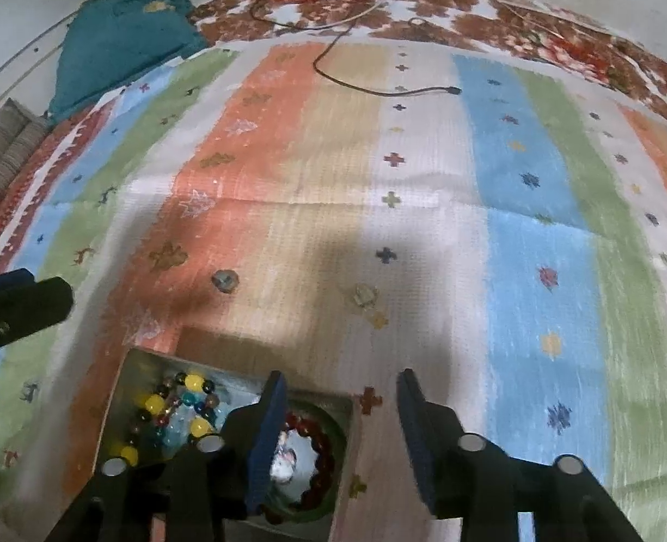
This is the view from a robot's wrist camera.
> Which is at less depth: the small metal tin @ (146, 370) or the spot at (405, 299)?
small metal tin @ (146, 370)
> Distance of the pale small jewel @ (364, 296) relative to the spot at (368, 131)? Measure in centimeters. Just the number.
20.1
> Based on this photo, what's the distance between the spot at (560, 301) and the small metal tin @ (146, 370)? Measure in centimeters. Just the number.
30.6
> The spot at (484, 154) vs the pale small jewel @ (364, 296): how much deeper into the scene is the first? Measure in centimeters. Just the number.
7.0
> The spot at (273, 202) is how far from the spot at (484, 154)? Measure in centimeters. Just the number.
22.2
